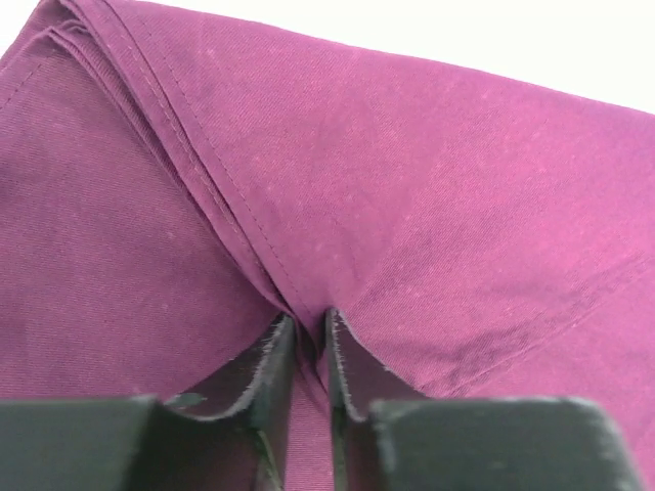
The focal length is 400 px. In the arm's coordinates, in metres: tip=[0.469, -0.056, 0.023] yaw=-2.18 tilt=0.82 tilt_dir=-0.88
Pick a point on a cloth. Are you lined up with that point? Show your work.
Cloth: at (212, 174)
Going straight down, the gripper lands at: (312, 314)
Gap right in the picture ≈ -0.035 m
Gap up in the picture ≈ 0.050 m
Picture right, in the arm's axes = (cos(yaw), sin(yaw)) = (cos(-2.18), sin(-2.18)) = (-0.572, -0.820)
Picture up, in the arm's axes = (-sin(yaw), cos(yaw)) = (0.820, -0.572)
Move = gap right · picture right + gap up · picture up = -0.035 · (-0.572, -0.820) + 0.050 · (0.820, -0.572) = (0.061, 0.000) m
Target = tip + move = (0.469, -0.056) + (0.061, 0.000) = (0.530, -0.056) m
Length of the move = √(0.061² + 0.000²) = 0.061 m
Lined up (within 0.02 m)? 0.061 ≥ 0.02, so no
